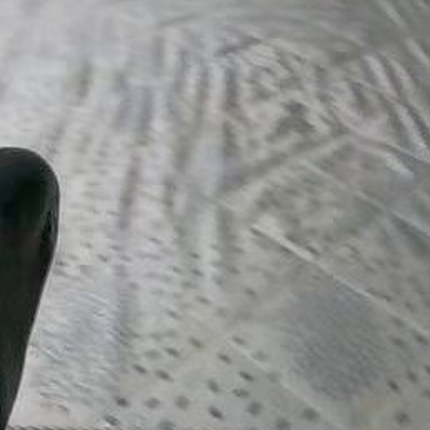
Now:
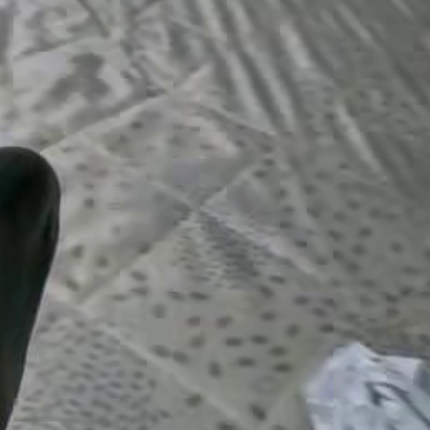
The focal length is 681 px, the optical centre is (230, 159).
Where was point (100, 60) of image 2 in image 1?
[305, 108]
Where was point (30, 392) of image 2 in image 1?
[297, 306]
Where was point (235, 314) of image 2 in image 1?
[419, 275]
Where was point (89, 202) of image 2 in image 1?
[314, 201]
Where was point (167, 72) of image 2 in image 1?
[353, 118]
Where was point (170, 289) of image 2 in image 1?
[375, 258]
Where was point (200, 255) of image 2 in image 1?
[392, 238]
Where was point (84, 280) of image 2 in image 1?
[319, 248]
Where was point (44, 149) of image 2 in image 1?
[277, 166]
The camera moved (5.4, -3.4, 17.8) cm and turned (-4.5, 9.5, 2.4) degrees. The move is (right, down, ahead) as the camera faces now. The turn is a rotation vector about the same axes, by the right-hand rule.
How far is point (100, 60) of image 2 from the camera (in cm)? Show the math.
Same point in image 1: (305, 108)
Lens distortion: small
Corrected for the turn = (305, 108) rotated by (4.5, -9.5, -2.4) degrees = (189, 53)
Disparity in x = 189 − 100 = 89 px
Pixels from centre = 189 − 230 = -41 px
Depth = (focal length × move right − pixels from centre × move ahead) / disparity = (681 × 5.4 − (-41) × 17.8) / 89 = (3677.4 − (-729.8)) / 89 = 4407.2 / 89 = 49.5 cm
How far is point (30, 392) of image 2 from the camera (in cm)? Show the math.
Same point in image 1: (297, 306)
Lens distortion: small
Corrected for the turn = (297, 306) rotated by (4.5, -9.5, -2.4) degrees = (189, 250)
Disparity in x = 189 − 30 = 159 px
Pixels from centre = 189 − 230 = -41 px
Depth = (focal length × move right − pixels from centre × move ahead) / disparity = (681 × 5.4 − (-41) × 17.8) / 159 = (3677.4 − (-729.8)) / 159 = 4407.2 / 159 = 27.7 cm
